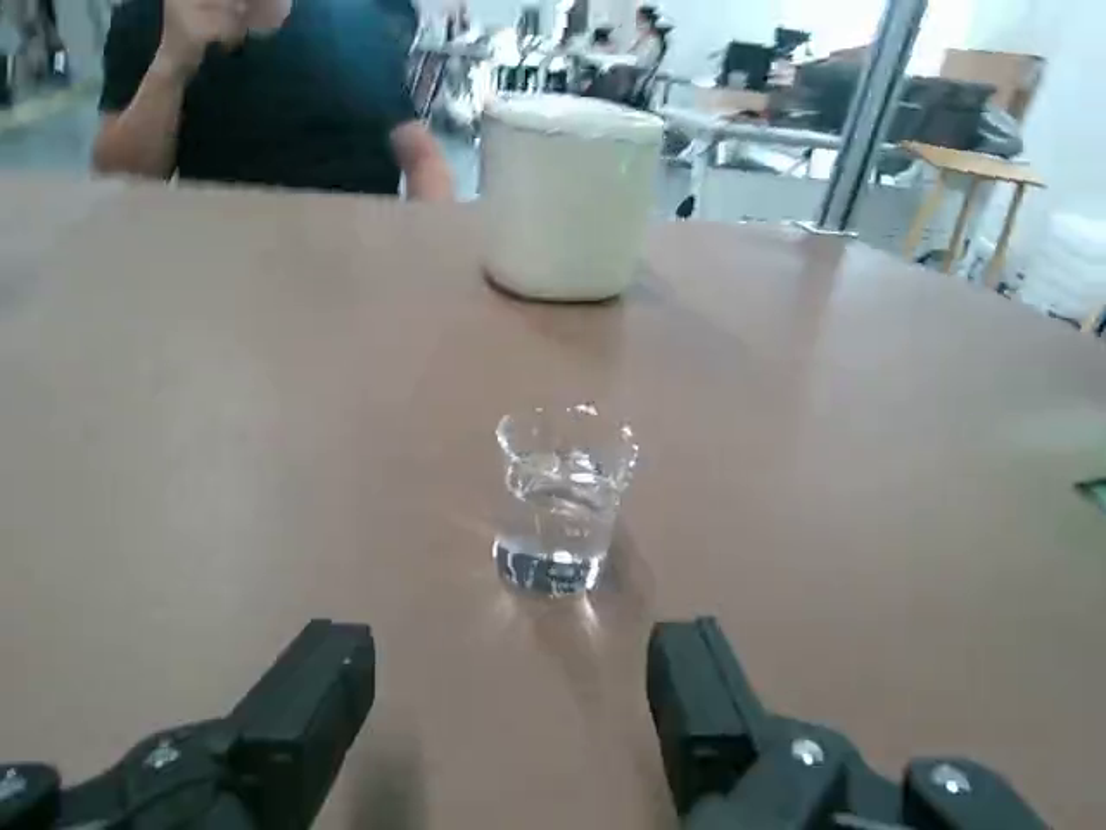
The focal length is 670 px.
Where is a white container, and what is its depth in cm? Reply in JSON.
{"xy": [571, 163], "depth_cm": 46.0}
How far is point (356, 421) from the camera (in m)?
0.341
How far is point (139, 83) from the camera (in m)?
1.053
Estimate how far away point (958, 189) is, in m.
2.890
